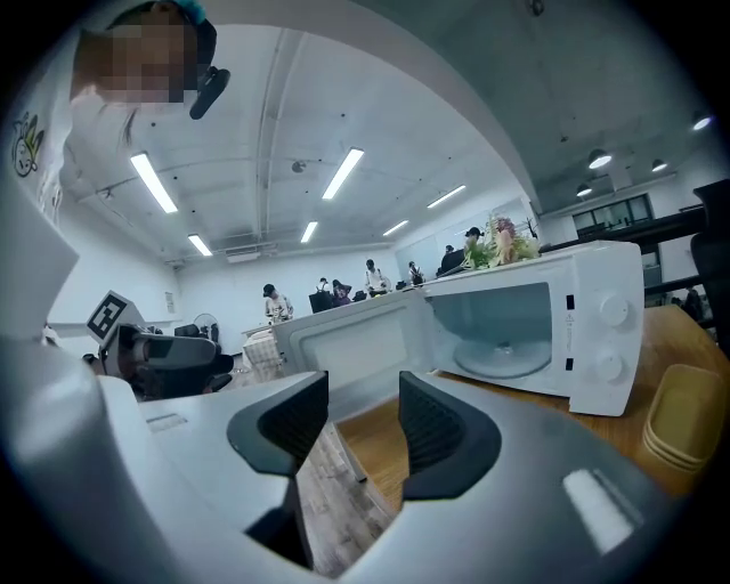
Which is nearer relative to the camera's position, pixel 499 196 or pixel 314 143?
pixel 314 143

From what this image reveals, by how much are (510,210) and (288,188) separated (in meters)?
5.211

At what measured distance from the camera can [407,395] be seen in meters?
0.083

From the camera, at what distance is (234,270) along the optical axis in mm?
4301

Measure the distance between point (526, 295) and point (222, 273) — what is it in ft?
19.482

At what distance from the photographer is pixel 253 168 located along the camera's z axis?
2112 millimetres

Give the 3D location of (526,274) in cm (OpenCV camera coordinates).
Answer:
(25.6, -2.6, 21.5)

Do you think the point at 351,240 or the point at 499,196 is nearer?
the point at 499,196

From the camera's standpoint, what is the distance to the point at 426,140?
2.480 metres

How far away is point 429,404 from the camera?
2.55 inches

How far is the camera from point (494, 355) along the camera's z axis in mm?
339

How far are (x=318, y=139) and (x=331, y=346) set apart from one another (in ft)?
10.380

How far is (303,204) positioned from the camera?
3.754 m

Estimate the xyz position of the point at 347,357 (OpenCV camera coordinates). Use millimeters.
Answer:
(-40, 149, 368)

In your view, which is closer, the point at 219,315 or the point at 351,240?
the point at 219,315

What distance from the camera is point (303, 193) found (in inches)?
132.89

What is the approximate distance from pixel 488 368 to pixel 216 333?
5.539m

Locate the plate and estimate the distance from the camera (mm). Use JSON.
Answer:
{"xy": [501, 359], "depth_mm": 312}
